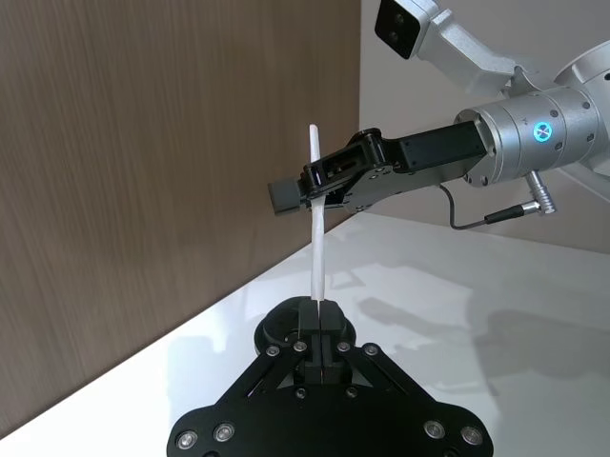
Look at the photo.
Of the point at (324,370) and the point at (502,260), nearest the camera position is the point at (324,370).
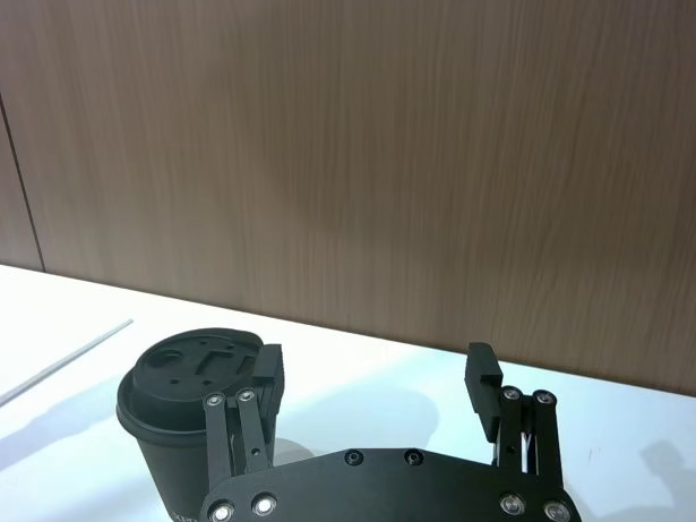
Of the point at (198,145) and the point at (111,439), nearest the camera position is the point at (111,439).
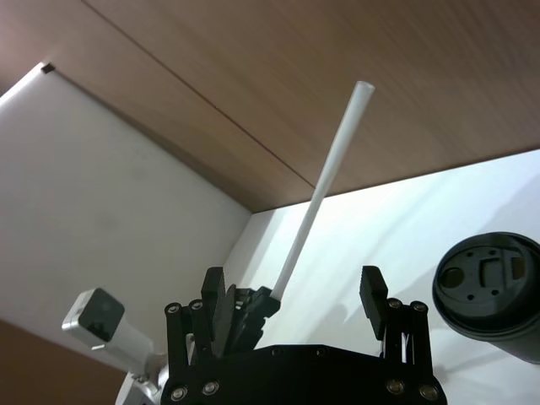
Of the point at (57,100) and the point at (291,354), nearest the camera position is the point at (291,354).
